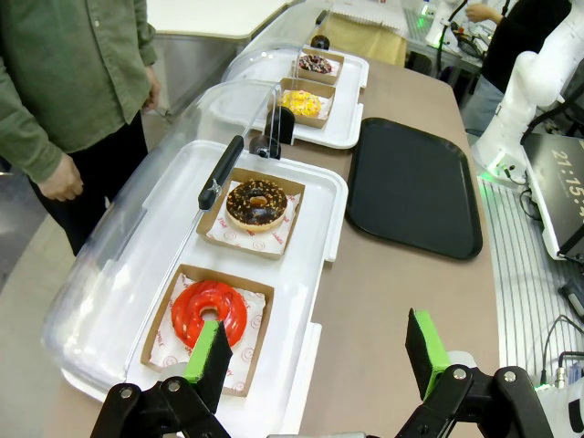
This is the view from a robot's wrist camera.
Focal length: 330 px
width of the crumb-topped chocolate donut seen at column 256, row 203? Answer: 91 millimeters, roughly.
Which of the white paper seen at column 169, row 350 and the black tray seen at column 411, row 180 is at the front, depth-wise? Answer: The white paper, I think.
